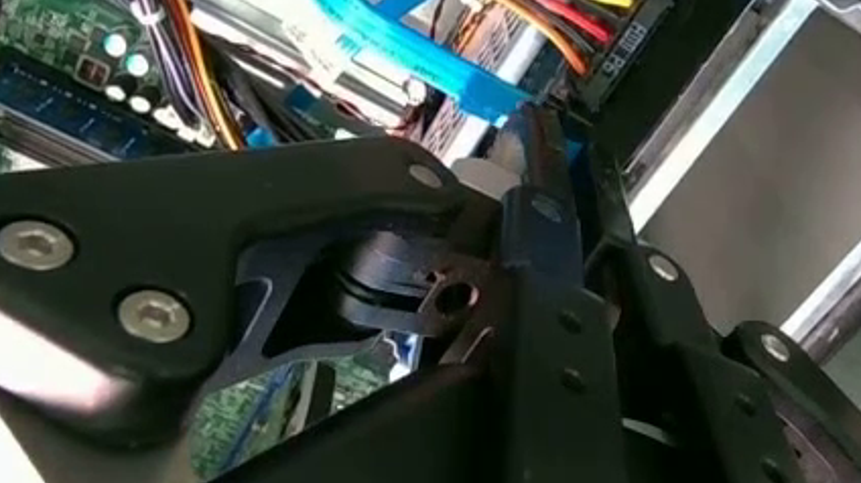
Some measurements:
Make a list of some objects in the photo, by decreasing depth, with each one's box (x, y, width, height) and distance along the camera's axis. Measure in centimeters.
- green circuit board: [193, 347, 201, 132]; 37.6 cm
- black cable bundle: [205, 37, 118, 107]; 25.0 cm

